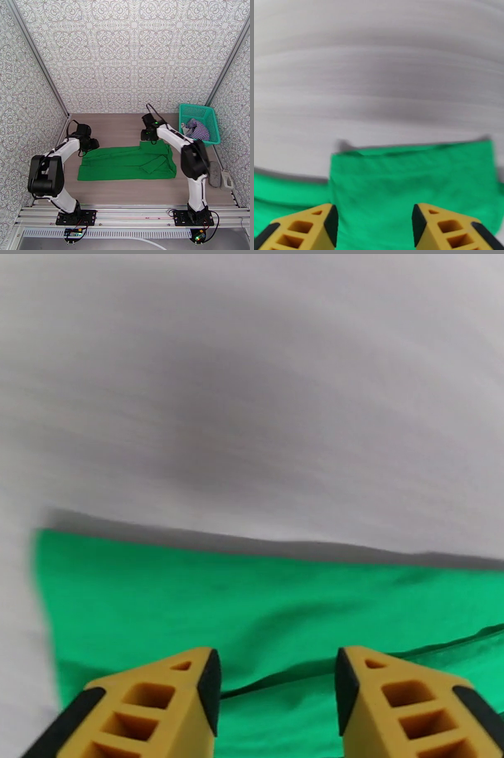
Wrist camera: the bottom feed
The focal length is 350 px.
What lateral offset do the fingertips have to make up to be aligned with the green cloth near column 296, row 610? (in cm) 1.2 right
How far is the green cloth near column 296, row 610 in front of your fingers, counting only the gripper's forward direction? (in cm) 5.6
